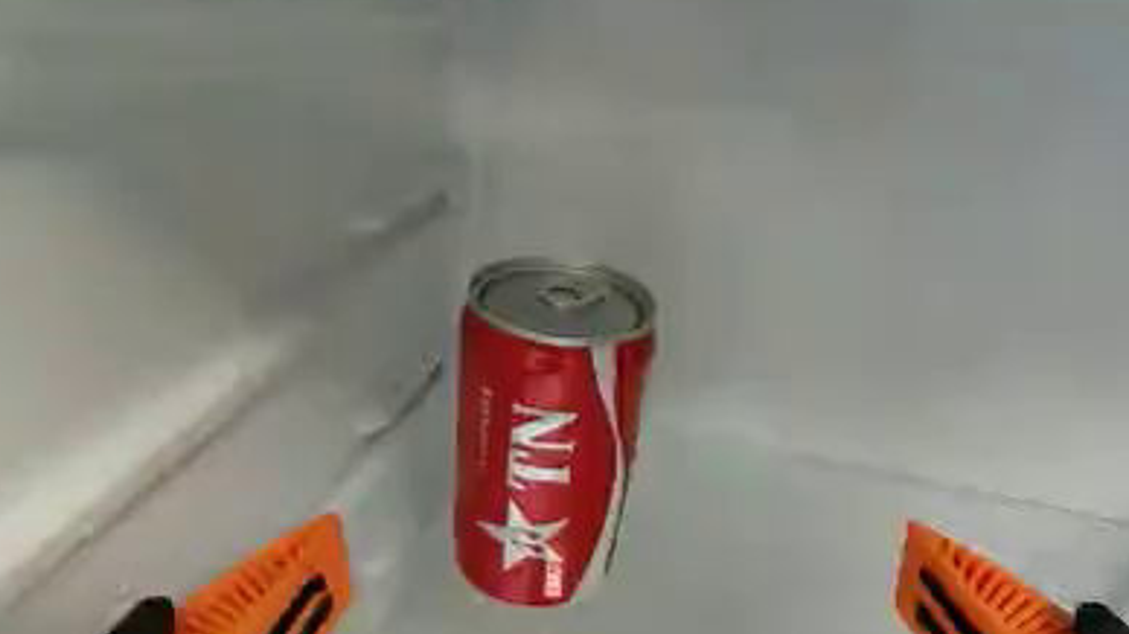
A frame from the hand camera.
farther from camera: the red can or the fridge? Probably the fridge.
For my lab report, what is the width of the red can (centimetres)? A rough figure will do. I'd say 5 cm.
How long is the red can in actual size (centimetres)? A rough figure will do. I'd say 11 cm.
